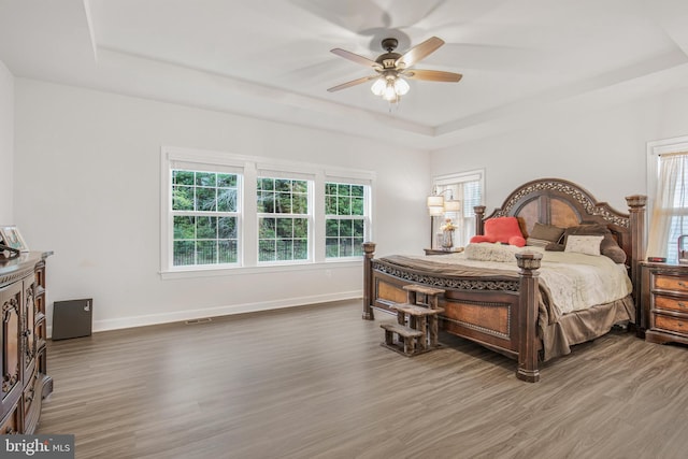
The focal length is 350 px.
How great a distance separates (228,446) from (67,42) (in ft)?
10.9

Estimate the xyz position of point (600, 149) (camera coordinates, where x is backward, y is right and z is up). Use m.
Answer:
(-4.46, 3.24, 1.01)

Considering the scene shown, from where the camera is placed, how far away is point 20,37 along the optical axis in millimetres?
2793

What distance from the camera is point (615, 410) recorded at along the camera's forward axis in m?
2.28

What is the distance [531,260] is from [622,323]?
2297 millimetres

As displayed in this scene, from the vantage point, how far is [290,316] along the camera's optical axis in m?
4.64

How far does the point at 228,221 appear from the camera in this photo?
4828 mm

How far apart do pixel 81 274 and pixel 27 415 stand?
2407 mm

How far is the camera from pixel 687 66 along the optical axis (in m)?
3.27

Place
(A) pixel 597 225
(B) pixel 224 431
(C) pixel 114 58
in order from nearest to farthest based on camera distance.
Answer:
(B) pixel 224 431 → (C) pixel 114 58 → (A) pixel 597 225

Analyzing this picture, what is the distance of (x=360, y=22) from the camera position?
2840mm

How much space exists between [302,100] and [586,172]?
3.78 m

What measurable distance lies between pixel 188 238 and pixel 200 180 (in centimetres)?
77

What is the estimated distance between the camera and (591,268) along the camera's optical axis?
3.52 metres

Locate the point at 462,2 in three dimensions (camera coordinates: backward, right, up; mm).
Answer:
(-2600, 875, 1671)

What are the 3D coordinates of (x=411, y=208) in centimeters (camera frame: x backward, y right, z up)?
(-659, 125, 40)

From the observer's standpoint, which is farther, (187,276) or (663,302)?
(187,276)

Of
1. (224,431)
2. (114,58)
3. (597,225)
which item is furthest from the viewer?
(597,225)

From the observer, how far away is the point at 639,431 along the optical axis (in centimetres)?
205

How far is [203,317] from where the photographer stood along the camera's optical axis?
14.9 ft

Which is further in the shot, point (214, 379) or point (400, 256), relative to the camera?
point (400, 256)

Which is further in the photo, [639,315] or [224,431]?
[639,315]

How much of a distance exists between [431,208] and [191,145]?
3875 millimetres
